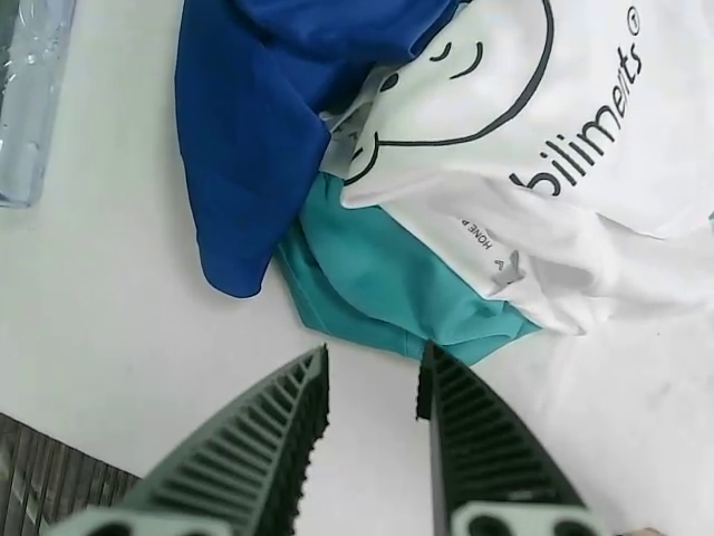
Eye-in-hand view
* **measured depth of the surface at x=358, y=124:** 9.5 in
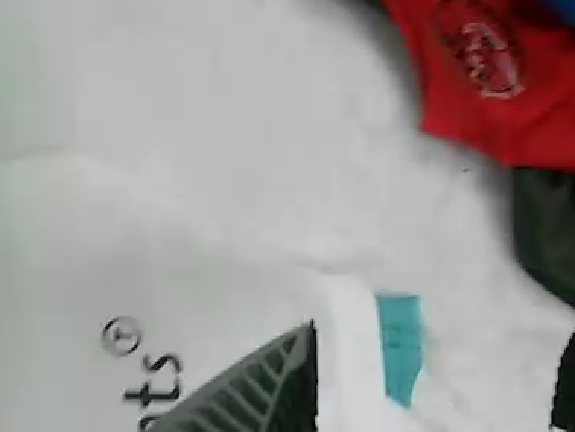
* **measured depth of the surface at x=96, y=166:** 10.8 in
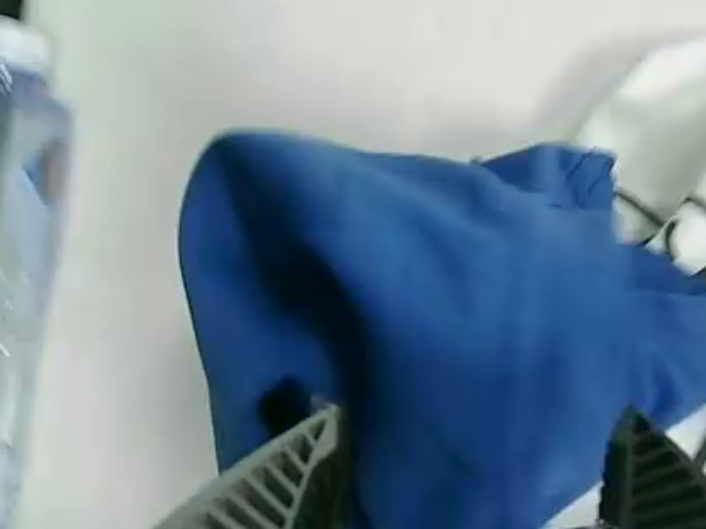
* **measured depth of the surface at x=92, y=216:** 14.9 in
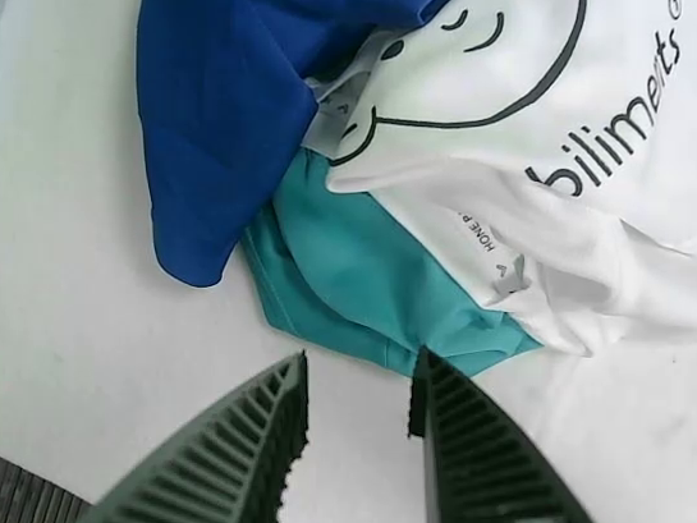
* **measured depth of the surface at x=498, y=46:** 7.6 in
